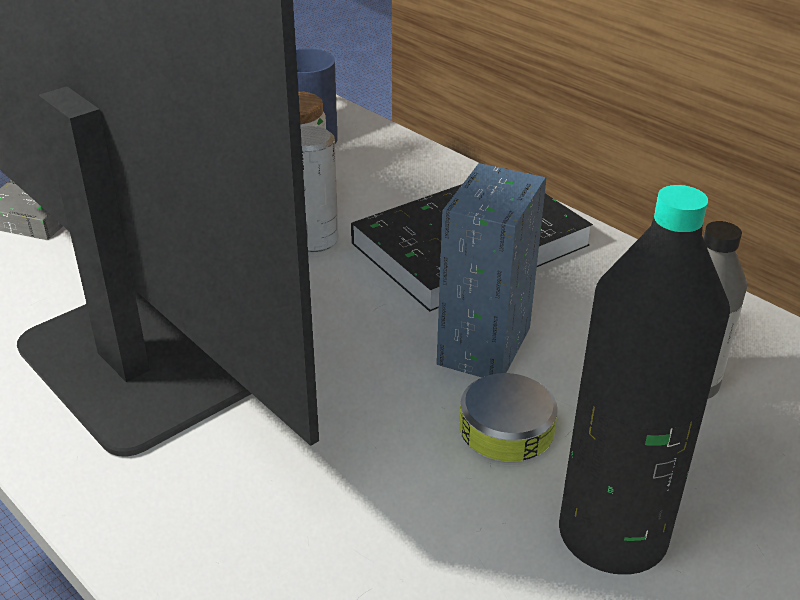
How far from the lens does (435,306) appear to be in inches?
40.40

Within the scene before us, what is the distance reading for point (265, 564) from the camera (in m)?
0.76

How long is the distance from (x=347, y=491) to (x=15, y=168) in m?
0.49

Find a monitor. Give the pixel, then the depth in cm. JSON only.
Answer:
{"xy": [165, 207], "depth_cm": 75.1}

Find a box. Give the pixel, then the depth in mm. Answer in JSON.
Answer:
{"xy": [488, 269], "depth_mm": 865}

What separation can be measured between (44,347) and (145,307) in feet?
0.35

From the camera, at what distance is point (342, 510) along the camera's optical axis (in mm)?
808

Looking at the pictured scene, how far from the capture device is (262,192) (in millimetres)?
624

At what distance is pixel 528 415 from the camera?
2.785ft

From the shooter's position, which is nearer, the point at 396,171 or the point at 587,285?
the point at 587,285

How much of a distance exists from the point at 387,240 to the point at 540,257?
170mm

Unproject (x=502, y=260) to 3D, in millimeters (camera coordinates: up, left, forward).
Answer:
(34, -89, 853)

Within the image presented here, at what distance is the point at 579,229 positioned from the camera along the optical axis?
43.24 inches

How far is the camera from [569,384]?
0.93 m

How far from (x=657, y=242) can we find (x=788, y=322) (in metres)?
0.47

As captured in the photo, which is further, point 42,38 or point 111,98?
point 42,38

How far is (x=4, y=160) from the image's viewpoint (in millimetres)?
1021

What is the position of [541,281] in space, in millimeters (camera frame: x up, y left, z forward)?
(20, -154, 1067)

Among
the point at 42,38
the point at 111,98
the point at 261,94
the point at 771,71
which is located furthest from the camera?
the point at 771,71
